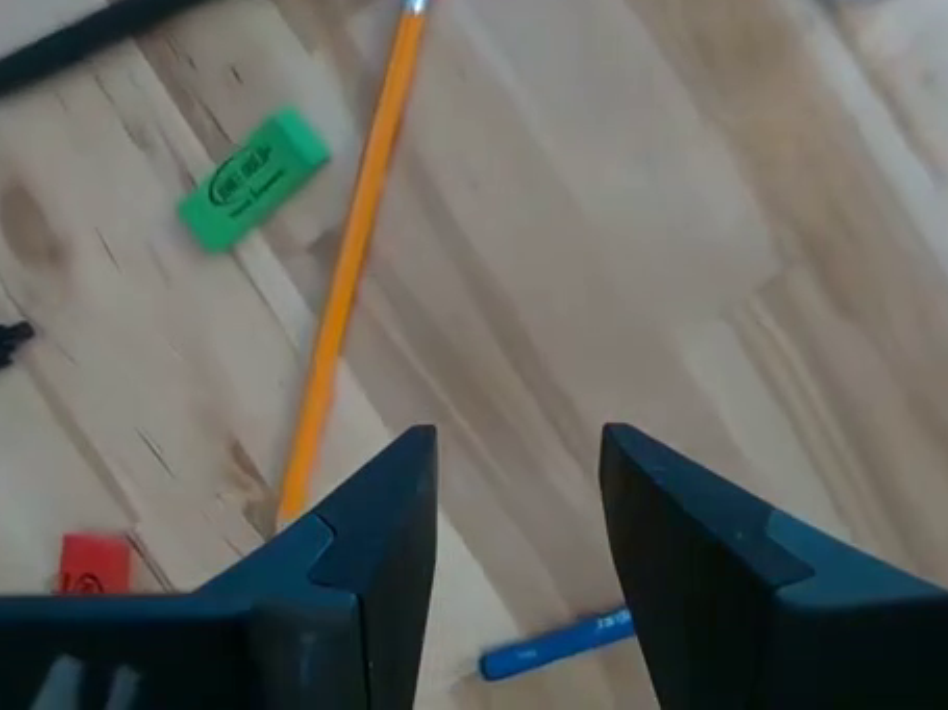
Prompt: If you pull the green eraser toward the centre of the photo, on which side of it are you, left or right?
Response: Right

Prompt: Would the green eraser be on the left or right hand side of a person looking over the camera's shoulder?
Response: Left

